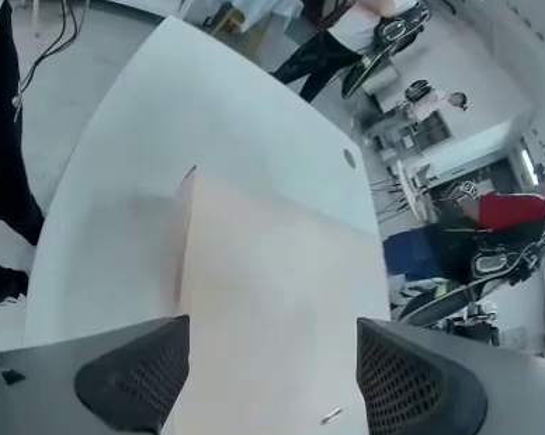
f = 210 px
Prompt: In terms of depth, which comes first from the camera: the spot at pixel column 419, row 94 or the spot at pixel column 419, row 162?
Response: From the camera's viewpoint, the closer of the spot at pixel column 419, row 94 and the spot at pixel column 419, row 162 is the spot at pixel column 419, row 94.

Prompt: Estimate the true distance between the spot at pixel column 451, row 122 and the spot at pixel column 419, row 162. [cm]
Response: From the spot at pixel column 451, row 122 to the spot at pixel column 419, row 162 it is 91 centimeters.

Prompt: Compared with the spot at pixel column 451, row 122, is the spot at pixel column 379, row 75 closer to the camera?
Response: no

